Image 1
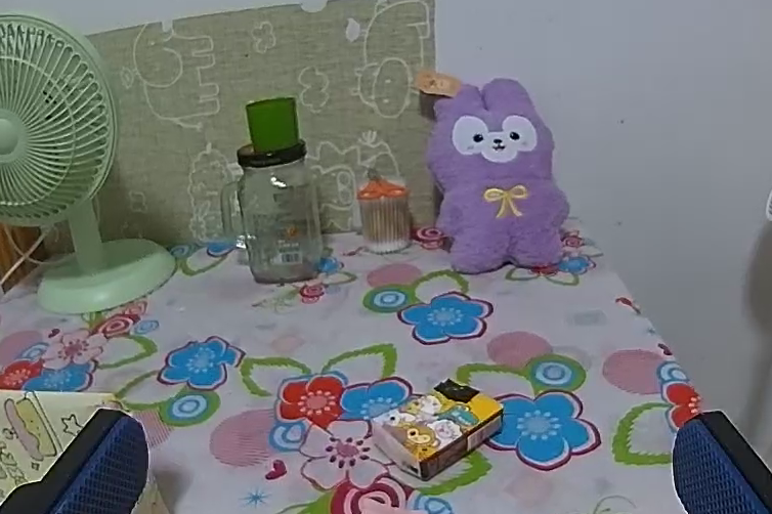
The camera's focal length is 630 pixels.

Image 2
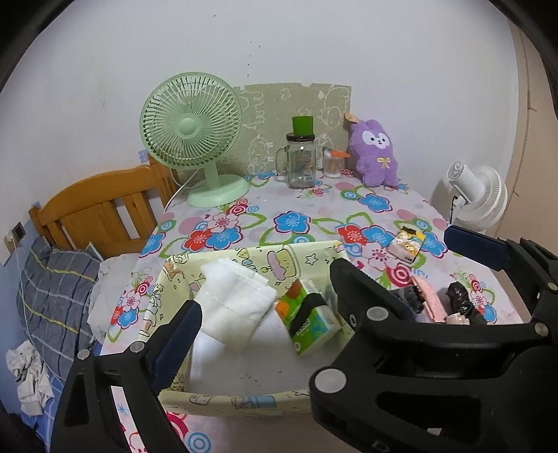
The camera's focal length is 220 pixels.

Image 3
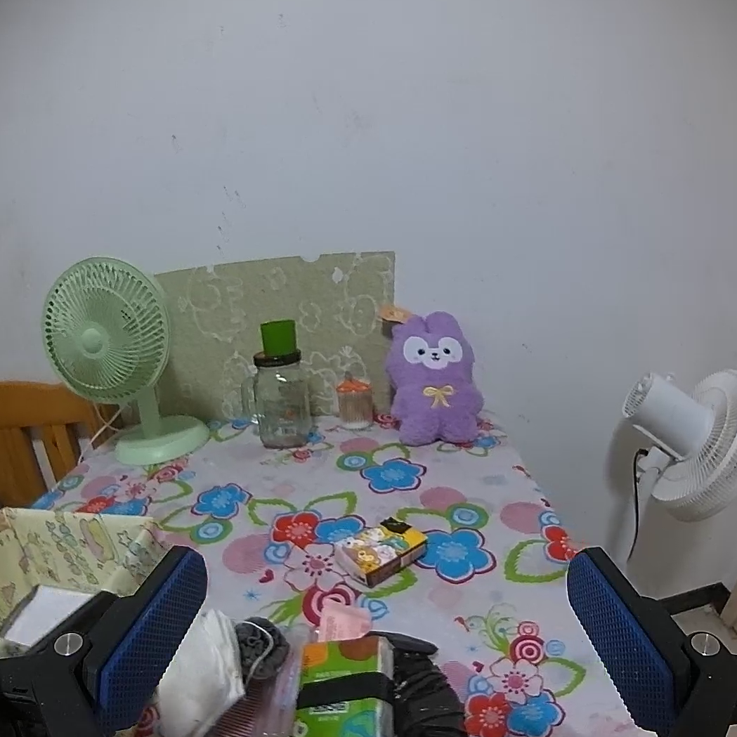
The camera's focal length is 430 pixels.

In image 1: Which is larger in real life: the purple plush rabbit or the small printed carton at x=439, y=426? the purple plush rabbit
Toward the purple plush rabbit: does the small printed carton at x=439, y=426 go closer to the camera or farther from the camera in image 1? farther
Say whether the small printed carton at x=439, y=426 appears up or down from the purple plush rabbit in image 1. down
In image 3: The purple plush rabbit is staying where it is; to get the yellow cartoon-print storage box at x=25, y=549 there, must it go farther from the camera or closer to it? farther
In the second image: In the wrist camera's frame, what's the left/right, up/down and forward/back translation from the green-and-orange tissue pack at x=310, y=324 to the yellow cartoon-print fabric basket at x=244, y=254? left by 7 centimeters, then up by 7 centimeters, then forward by 2 centimeters
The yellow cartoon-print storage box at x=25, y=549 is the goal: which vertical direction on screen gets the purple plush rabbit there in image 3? down
